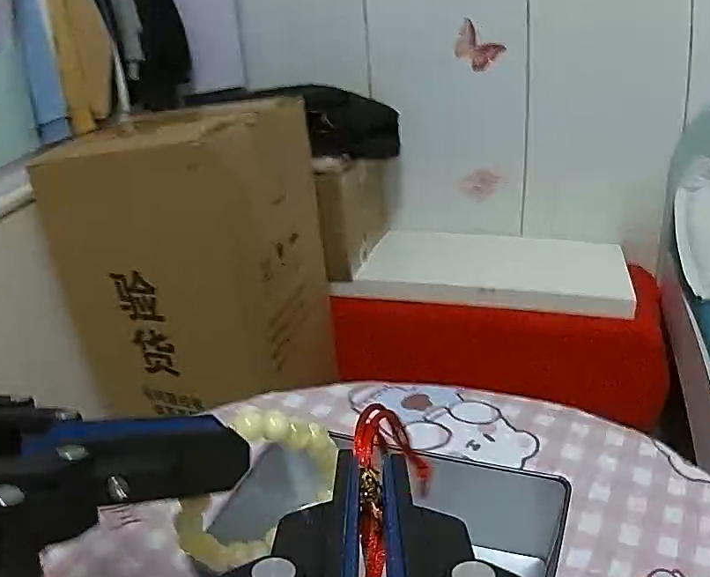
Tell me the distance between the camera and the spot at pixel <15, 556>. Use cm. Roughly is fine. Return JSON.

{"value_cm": 7}

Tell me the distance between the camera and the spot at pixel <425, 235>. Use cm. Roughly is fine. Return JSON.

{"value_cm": 142}

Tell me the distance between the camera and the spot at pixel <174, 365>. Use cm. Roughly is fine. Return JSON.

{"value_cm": 96}

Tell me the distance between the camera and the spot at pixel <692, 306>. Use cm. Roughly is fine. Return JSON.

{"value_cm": 96}

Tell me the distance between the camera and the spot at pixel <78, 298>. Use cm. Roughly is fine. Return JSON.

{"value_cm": 97}

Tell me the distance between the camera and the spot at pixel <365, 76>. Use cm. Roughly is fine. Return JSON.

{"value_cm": 131}

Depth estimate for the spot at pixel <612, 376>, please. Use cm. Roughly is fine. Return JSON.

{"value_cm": 107}

